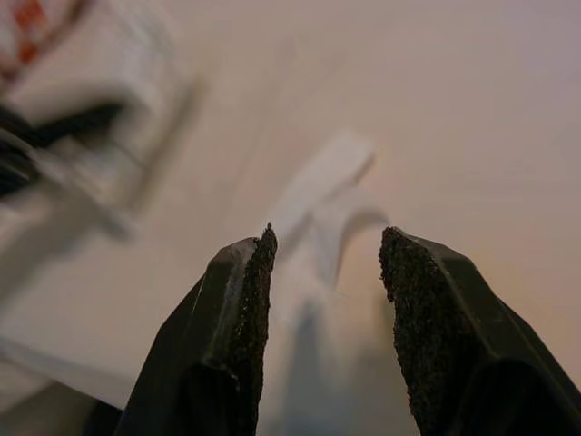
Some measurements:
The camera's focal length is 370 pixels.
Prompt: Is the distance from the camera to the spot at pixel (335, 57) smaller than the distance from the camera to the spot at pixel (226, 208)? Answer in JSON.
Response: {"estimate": false}

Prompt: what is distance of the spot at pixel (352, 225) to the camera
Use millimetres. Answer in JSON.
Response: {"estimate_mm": 193}

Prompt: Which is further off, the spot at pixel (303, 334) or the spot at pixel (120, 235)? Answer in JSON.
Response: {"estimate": "spot at pixel (120, 235)"}

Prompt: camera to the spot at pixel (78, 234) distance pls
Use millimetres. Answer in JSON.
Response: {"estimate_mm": 257}

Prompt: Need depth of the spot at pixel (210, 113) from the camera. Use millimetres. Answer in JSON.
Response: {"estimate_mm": 303}

